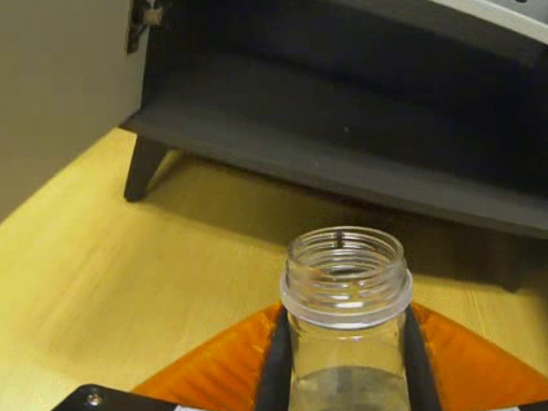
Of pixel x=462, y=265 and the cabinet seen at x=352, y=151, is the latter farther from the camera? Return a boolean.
False
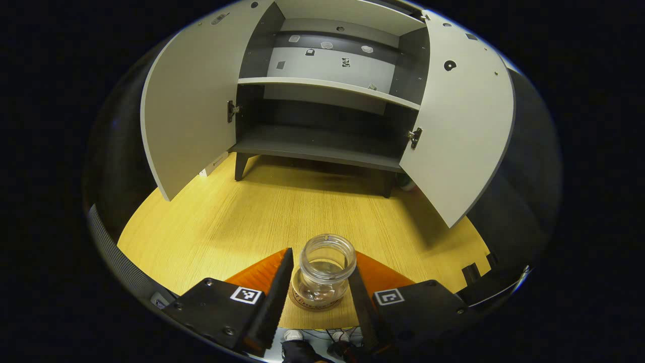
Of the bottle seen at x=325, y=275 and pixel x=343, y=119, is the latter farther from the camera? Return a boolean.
True
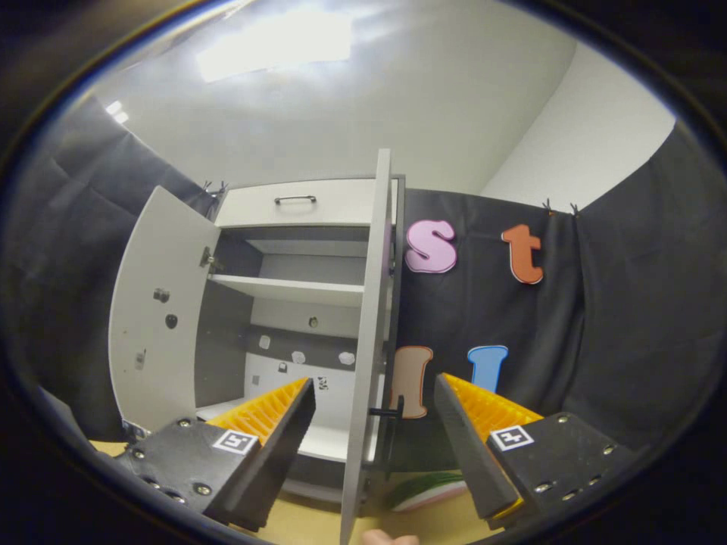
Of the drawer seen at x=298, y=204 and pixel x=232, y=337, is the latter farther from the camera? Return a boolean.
True
